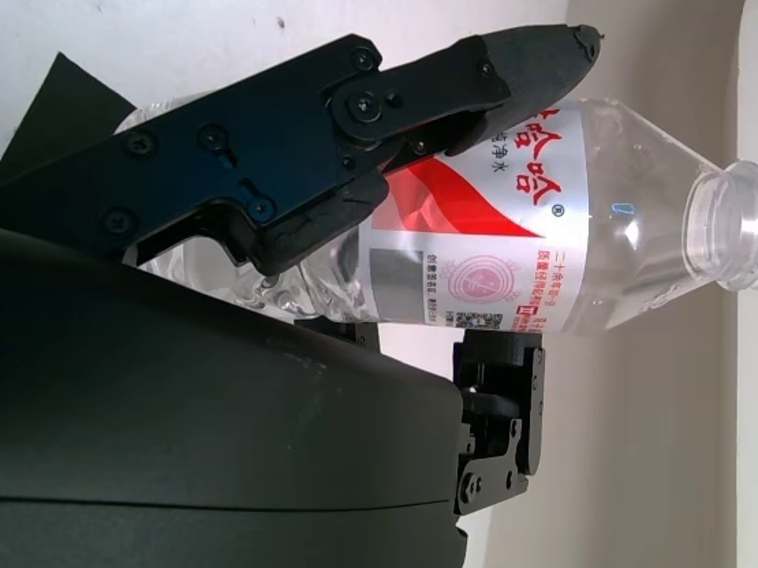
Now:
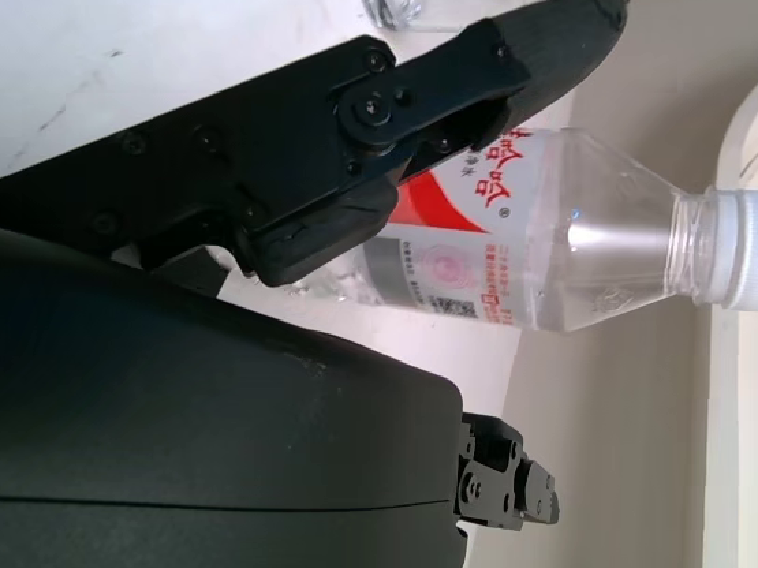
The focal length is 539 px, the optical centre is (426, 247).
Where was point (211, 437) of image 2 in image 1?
on the gripper
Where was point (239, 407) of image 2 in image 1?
on the gripper
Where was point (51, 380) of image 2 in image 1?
on the gripper
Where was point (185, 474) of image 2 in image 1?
on the gripper
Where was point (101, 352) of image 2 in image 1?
on the gripper
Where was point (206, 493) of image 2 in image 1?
on the gripper
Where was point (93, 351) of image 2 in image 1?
on the gripper
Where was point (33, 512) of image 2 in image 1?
on the gripper
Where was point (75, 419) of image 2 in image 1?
on the gripper
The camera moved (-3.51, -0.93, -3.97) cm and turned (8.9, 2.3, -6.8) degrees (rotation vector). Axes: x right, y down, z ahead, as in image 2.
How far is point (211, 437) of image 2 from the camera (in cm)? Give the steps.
Same point in image 1: it moves with the camera, so can't triangulate
Depth ~ 5.9 cm
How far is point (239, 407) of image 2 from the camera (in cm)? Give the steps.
Same point in image 1: it moves with the camera, so can't triangulate
Depth ~ 6.2 cm
